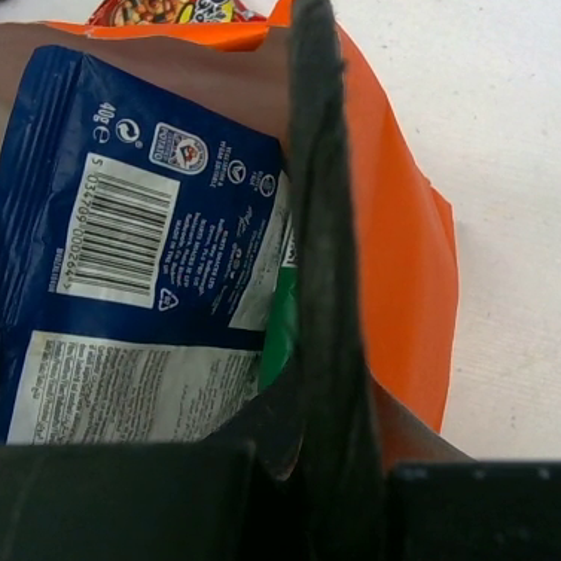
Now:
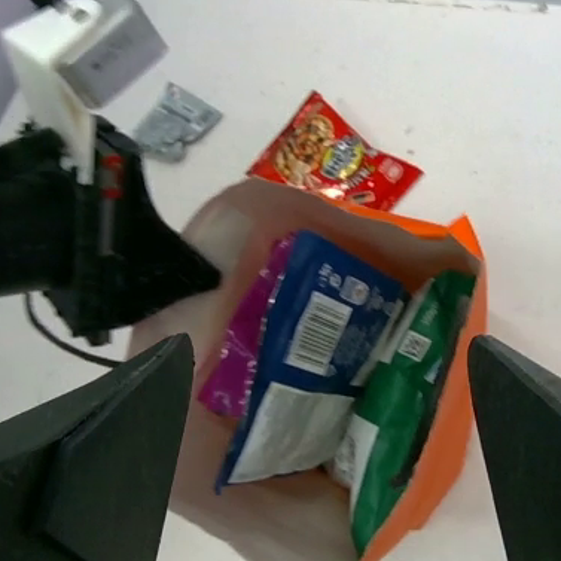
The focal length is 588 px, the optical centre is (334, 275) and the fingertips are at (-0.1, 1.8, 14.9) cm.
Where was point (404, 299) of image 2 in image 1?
[284, 168]
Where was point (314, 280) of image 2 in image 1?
[86, 133]
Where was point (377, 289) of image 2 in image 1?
[226, 147]
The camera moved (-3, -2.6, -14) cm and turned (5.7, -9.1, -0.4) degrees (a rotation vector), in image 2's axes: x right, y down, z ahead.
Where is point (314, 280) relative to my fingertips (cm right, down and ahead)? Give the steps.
Same point in image 1: (86, 133)
Lens distortion: small
With the camera's turn undone = (86, 133) rotated by (-5.7, 9.1, 0.4) degrees = (194, 198)
Disparity in x = 194 - 314 = -120 px
Pixels from centre = 194 - 334 = -140 px
Depth = (focal length × move right - pixels from centre × move ahead) / disparity = (588 × (-3) - (-140) × (-14)) / (-120) = (-1764 - 1960) / (-120) = -3724 / (-120) = 31.0 cm
Right of the camera = (x - centre x) × depth / focal length = (314 - 334) × 31.0 / 588 = -1.1 cm
Down from the camera = (y - centre y) × depth / focal length = (280 - 275) × 31.0 / 588 = 0.3 cm
Offset = (right, down, depth) - fingertips = (-1.1, 0.3, 31.0) - (-0.1, 1.8, 14.9) = (-1.0, -1.5, 16.1) cm
Between the fingers? no
